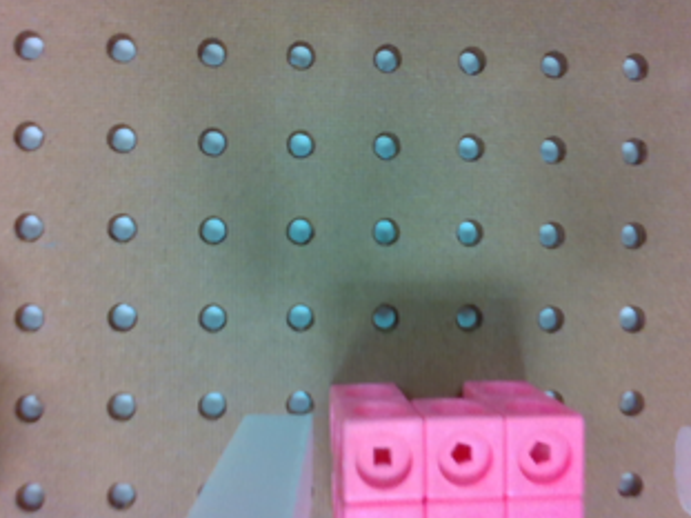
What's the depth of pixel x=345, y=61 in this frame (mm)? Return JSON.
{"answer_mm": 201}

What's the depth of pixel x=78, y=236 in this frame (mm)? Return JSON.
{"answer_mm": 195}

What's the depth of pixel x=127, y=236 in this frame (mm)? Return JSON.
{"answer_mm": 199}

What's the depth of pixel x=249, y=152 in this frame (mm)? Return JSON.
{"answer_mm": 199}

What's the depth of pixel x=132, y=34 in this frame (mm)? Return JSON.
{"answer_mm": 195}

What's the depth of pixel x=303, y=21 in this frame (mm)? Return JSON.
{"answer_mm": 199}

